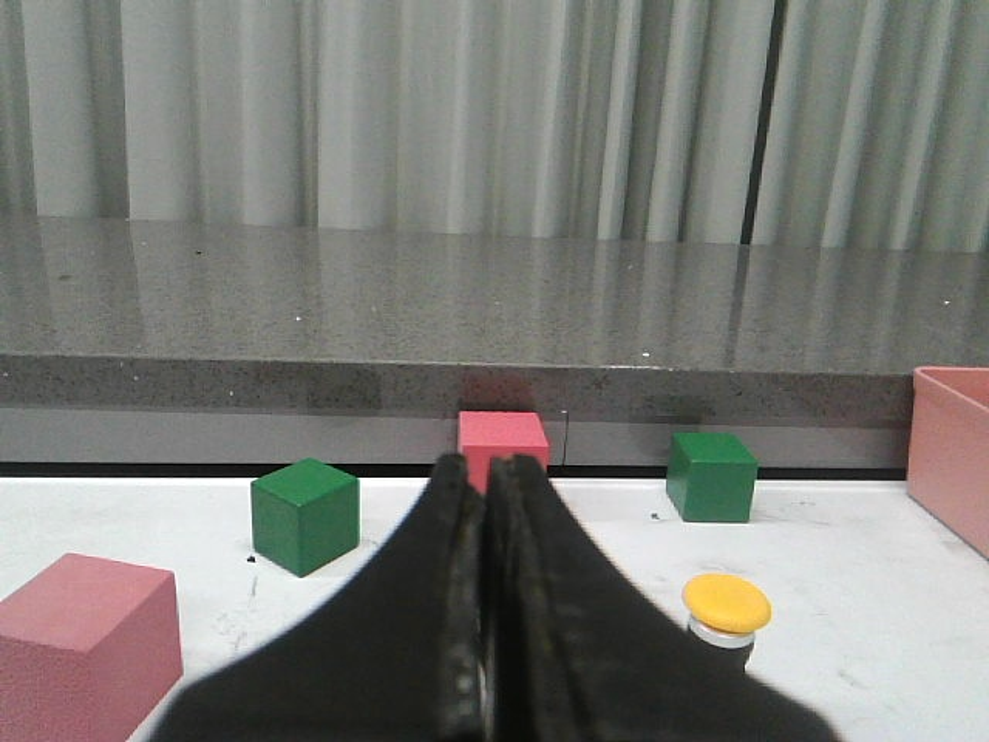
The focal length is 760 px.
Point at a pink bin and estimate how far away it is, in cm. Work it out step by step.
Location: (949, 433)
Edges: (948, 367), (948, 526)
Size in the image = 526 − 367 = 159 px
True size ≈ 12.1 cm
Depth = focal length × true size / size in the image = 760 × 12.1 / 159 = 57.8 cm
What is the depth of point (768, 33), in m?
1.140
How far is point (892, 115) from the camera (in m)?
1.203
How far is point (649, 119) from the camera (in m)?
1.186
